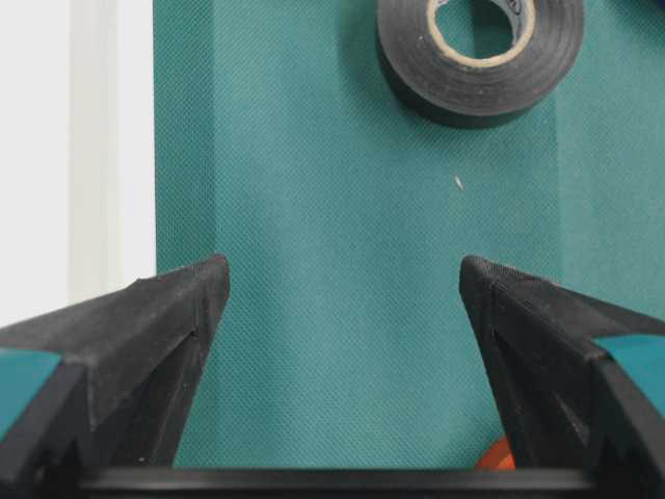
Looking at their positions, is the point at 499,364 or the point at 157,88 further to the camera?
the point at 157,88

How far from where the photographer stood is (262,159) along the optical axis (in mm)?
238

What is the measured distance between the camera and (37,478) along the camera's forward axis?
8.4 cm

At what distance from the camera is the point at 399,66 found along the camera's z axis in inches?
8.86

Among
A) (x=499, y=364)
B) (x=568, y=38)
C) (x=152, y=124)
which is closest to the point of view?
(x=499, y=364)

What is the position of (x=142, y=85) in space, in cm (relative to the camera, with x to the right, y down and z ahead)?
(-5.3, -4.7, 19.7)

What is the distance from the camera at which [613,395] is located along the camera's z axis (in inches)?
3.42

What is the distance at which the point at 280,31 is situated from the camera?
0.244 meters

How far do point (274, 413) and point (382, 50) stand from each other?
5.15 inches

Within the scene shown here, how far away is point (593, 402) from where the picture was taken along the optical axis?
9.2 cm

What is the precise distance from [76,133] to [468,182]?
142 millimetres

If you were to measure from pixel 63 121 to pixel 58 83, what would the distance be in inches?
0.56

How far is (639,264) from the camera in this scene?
0.235m

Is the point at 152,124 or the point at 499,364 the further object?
the point at 152,124

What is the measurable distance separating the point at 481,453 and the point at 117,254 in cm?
13.9

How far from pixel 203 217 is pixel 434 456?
11.6 centimetres

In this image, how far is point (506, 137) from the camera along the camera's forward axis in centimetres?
24.0

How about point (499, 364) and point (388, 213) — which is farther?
point (388, 213)

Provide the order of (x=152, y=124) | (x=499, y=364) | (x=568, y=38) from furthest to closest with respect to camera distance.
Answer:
(x=568, y=38), (x=152, y=124), (x=499, y=364)

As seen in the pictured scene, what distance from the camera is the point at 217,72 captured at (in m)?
0.242

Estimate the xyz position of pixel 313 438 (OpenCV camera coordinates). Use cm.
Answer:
(-0.3, 6.7, 22.8)

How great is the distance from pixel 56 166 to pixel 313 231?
0.311 ft

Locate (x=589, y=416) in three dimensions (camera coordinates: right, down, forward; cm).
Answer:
(3.8, 2.5, 9.4)
